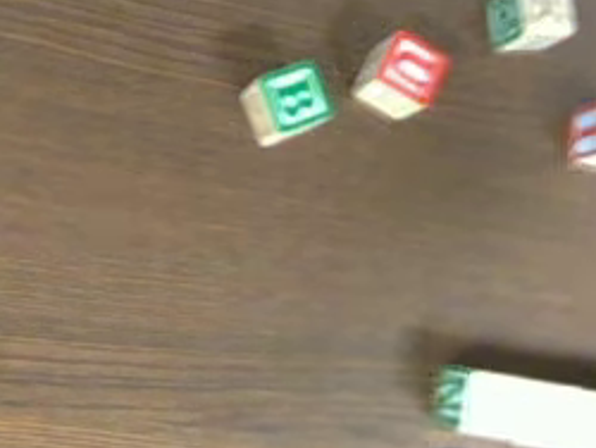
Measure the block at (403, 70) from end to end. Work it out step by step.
Actual size ≈ 4.1 cm
Edge pixels: (382, 114), (419, 39)
Size in the image = √((419 - 382)² + (114 - 39)²) = 84 px
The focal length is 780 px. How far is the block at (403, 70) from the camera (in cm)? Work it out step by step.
Distance from the camera = focal length × actual size / size in the image = 780 × 4.1 / 84 = 38.1 cm
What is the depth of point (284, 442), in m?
0.385
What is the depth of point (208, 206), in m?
0.389
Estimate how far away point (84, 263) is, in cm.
37.4
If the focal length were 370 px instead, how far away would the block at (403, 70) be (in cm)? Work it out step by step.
Distance from the camera = focal length × actual size / size in the image = 370 × 4.1 / 84 = 18.1 cm
